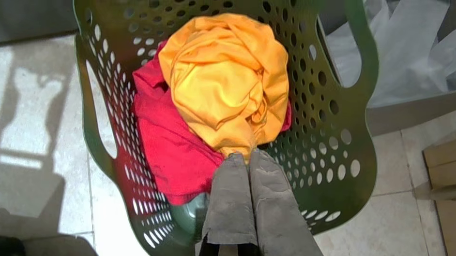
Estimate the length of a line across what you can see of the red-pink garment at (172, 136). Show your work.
Real span ~ 22.6 cm
Endpoints: (138, 69), (200, 192)
Span in the image = sqrt((200 - 138)**2 + (192 - 69)**2) = 138 px
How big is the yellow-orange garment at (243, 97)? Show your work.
Real span ~ 22.6 cm
Endpoints: (189, 21), (274, 139)
Span in the image = sqrt((274 - 189)**2 + (139 - 21)**2) = 145 px
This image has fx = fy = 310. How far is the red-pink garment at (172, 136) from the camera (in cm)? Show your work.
Depth = focal length * real span / span in the image = 310 * 22.6 / 138 = 50.8 cm
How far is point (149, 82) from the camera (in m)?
0.51
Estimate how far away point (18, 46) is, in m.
0.64
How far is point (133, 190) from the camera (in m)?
0.35
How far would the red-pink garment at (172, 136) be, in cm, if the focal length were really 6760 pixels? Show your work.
Depth = focal length * real span / span in the image = 6760 * 22.6 / 138 = 1107.1 cm
